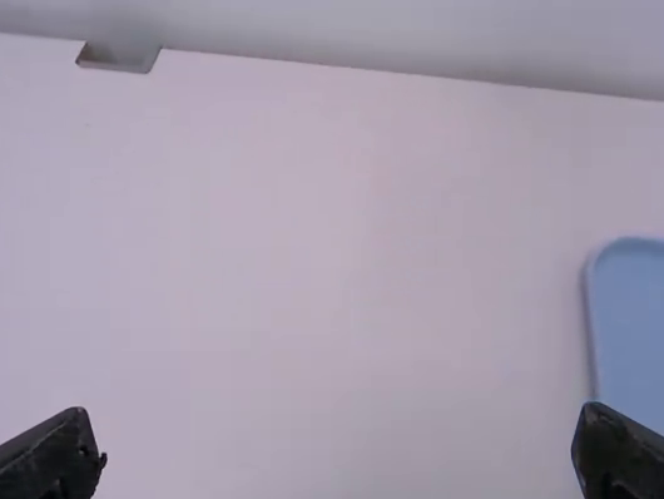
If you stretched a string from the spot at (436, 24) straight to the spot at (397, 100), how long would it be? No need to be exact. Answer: 67 mm
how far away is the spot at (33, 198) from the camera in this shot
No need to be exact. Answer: 333 mm
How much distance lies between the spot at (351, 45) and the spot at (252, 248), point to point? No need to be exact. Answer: 206 mm
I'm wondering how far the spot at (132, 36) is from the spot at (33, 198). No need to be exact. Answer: 185 mm
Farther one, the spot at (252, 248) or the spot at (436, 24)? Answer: the spot at (436, 24)
